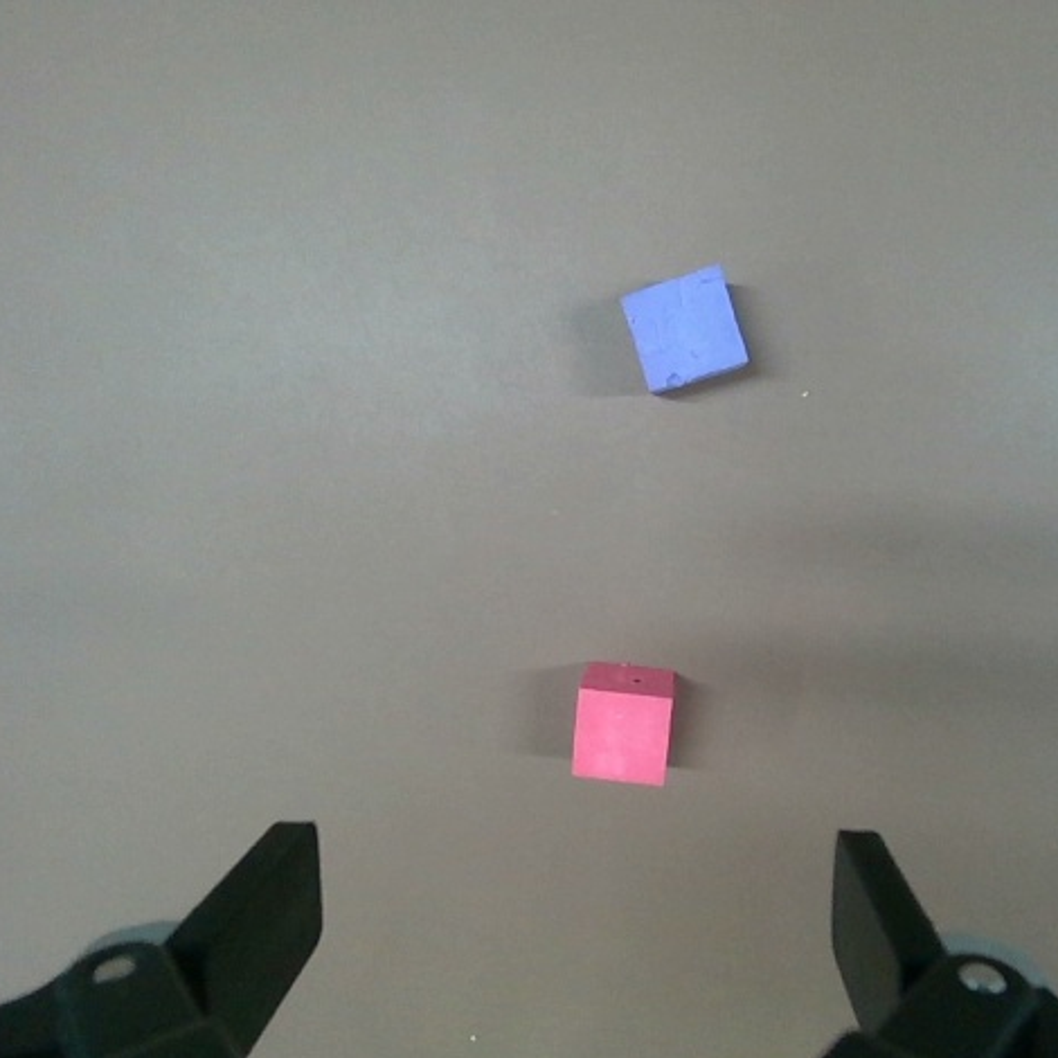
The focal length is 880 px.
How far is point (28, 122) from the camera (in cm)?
56.8
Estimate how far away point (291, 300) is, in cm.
57.7
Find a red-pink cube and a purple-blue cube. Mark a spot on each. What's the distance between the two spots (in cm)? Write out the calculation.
Red-pink cube: at (626, 723), depth ≈ 55.0 cm
Purple-blue cube: at (685, 332), depth ≈ 51.2 cm
Gap in the image plane ≈ 24.0 cm
Depth gap = 55.0 - 51.2 = 3.8 cm
Distance = √(gap in the image plane² + depth gap²) = √(24.0² + 3.8²) = 24.3 cm
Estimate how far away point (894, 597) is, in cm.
58.8
